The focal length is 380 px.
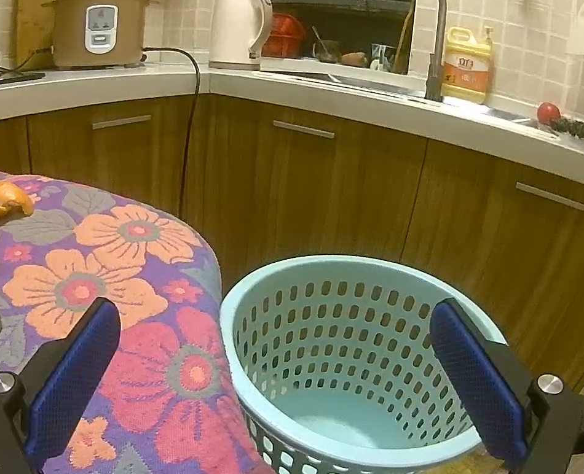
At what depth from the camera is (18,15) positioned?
73.1 centimetres

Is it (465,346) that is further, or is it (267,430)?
(267,430)

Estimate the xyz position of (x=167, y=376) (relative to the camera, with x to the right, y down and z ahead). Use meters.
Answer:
(-0.066, 0.076, 0.187)

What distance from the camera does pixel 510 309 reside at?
0.650m

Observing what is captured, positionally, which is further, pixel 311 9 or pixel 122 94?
pixel 311 9

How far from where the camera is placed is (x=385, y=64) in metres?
1.157

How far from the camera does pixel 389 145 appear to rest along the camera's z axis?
0.672m

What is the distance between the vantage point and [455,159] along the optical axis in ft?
2.029

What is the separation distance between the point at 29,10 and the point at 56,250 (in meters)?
0.992

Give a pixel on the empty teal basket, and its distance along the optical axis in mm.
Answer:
(340, 354), 469 mm

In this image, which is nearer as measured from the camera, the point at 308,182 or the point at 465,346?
the point at 465,346

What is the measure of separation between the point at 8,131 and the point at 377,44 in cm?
113.6

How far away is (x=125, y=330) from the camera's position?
21.1cm

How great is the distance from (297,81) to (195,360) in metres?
0.670

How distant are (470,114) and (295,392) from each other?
0.566 meters

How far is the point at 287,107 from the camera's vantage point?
751 millimetres

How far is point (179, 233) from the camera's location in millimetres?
334

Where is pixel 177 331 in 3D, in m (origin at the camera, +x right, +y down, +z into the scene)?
(-0.069, 0.058, 0.219)
